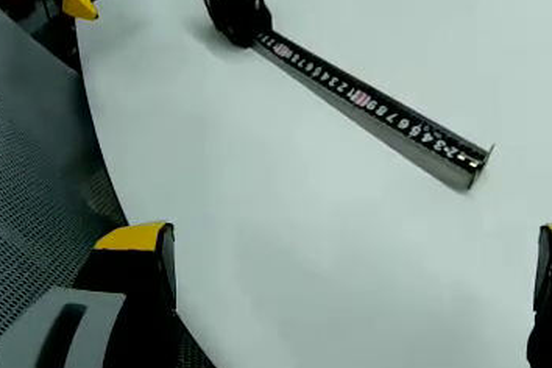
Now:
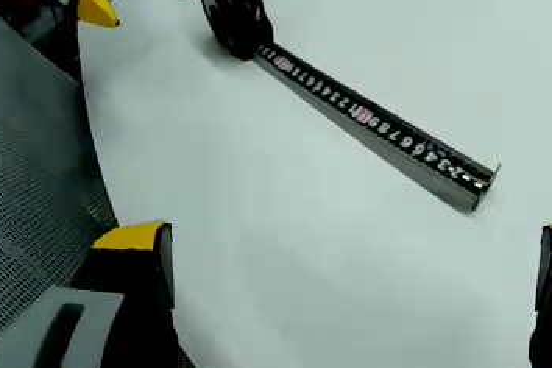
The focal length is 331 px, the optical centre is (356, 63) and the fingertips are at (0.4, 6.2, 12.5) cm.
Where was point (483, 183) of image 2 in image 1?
[477, 162]
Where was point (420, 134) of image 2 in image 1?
[416, 117]
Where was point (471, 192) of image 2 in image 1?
[466, 171]
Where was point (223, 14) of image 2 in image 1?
[223, 3]
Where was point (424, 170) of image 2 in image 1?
[421, 151]
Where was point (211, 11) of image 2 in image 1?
[211, 0]
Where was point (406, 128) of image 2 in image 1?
[402, 111]
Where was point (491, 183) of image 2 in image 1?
[486, 162]
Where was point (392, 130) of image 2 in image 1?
[389, 112]
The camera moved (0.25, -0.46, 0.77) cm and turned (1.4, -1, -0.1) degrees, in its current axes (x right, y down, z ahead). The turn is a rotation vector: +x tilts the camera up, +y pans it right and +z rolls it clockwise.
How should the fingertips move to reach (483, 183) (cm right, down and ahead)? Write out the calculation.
Same point in image 1: (477, 162)
Lens distortion: too large to triangulate
Estimated depth ≈ 17.9 cm
Right of the camera ≈ 7.6 cm
Down from the camera ≈ 7.2 cm
From the fingertips = (right, down, depth) - fingertips = (7.6, 7.2, 17.9) - (0.4, 6.2, 12.5) = (7.2, 1.0, 5.4) cm
Between the fingers? no
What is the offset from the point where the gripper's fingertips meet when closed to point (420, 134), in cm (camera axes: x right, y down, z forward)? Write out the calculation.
Same point in image 1: (416, 117)
Lens distortion: small
Without the rotation = (416, 117) rotated by (-1.4, 1, 0.1) degrees = (422, 126)
Disparity in y = 126 - 134 = -8 px, too small to triangulate
Estimated depth ≈ 21.3 cm
Right of the camera ≈ 4.2 cm
Down from the camera ≈ 4.7 cm
From the fingertips = (right, down, depth) - fingertips = (4.2, 4.7, 21.3) - (0.4, 6.2, 12.5) = (3.8, -1.5, 8.8) cm
Between the fingers? no
